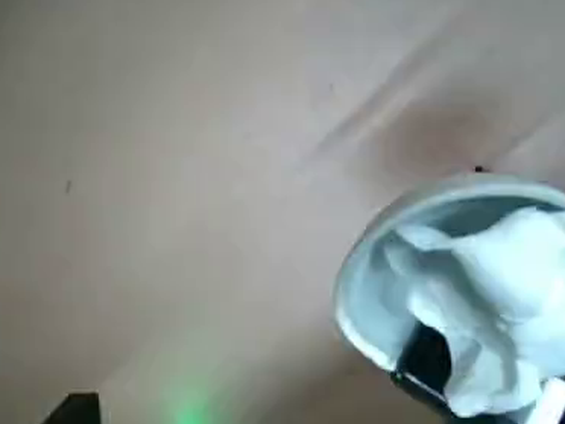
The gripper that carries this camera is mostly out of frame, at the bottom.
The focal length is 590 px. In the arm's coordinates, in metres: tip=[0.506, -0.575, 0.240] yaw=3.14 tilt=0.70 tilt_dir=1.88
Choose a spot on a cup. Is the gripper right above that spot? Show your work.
Cup: pixel (374, 281)
Where the gripper would land: (186, 3)
Offset right in the picture ~ 0.057 m
Offset up in the picture ~ -0.062 m
Picture right, in the arm's axes = (cos(yaw), sin(yaw)) = (cos(3.14), sin(3.14)) = (-1.000, 0.002)
Picture up, in the arm's axes = (-sin(yaw), cos(yaw)) = (-0.002, -1.000)
Move = offset right * picture right + offset up * picture up = 0.057 * (-1.000, 0.002) + (-0.062) * (-0.002, -1.000) = (-0.057, 0.062) m
New position = tip + move = (0.506, -0.575) + (-0.057, 0.062) = (0.449, -0.513) m
Length of the move = sqrt((-0.057)**2 + 0.062**2) = 0.084 m
Lined up (within 0.02 m)? 0.084 >= 0.02, so no
